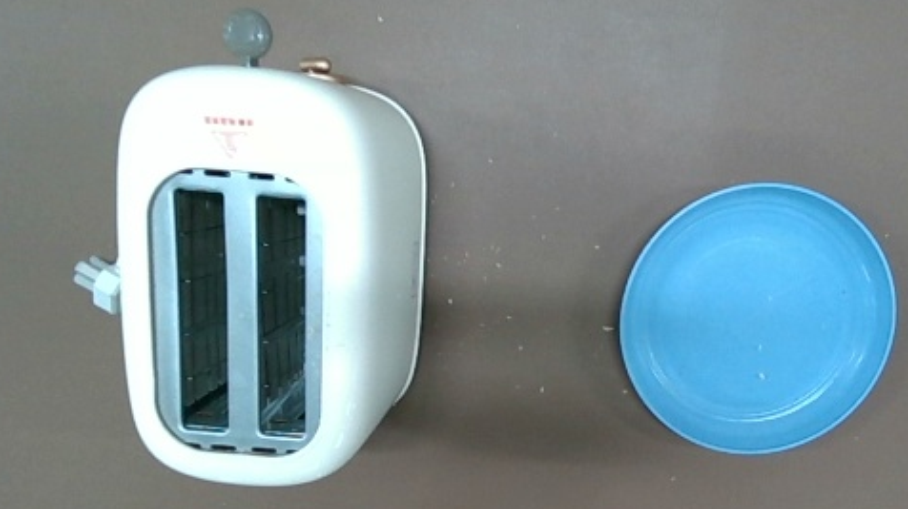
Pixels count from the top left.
distance camera to the blue plate (centimetres) ... 54
the blue plate_width (centimetres) ... 20
